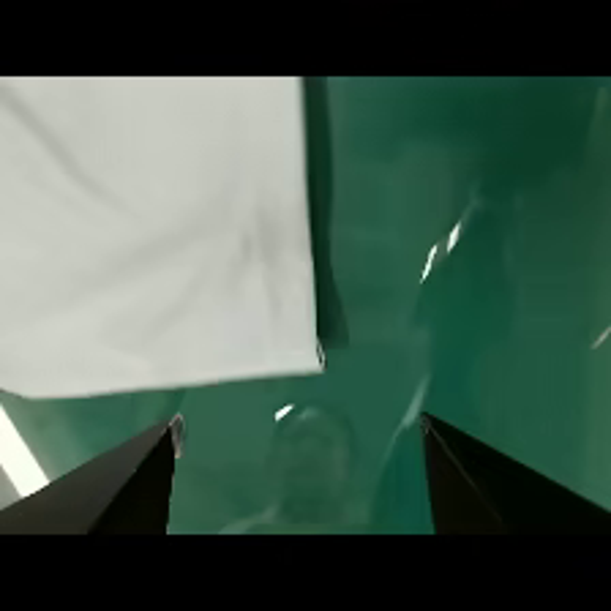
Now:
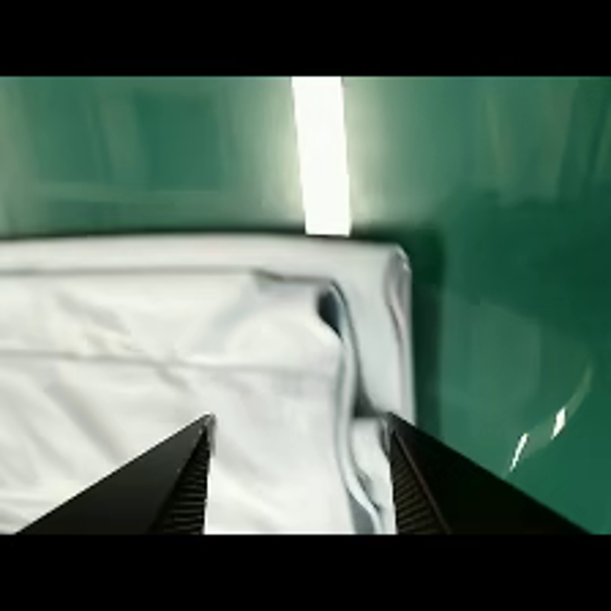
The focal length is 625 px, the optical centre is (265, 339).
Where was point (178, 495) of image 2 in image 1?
on the gripper
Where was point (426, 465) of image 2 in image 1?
on the gripper
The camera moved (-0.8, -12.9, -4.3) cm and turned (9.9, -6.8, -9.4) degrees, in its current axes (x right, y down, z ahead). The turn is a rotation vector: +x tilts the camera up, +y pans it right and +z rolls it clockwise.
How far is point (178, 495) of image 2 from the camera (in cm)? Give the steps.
Same point in image 1: it moves with the camera, so can't triangulate
Estimated depth ≈ 13.4 cm
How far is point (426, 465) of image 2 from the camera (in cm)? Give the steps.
Same point in image 1: it moves with the camera, so can't triangulate
Estimated depth ≈ 14.5 cm
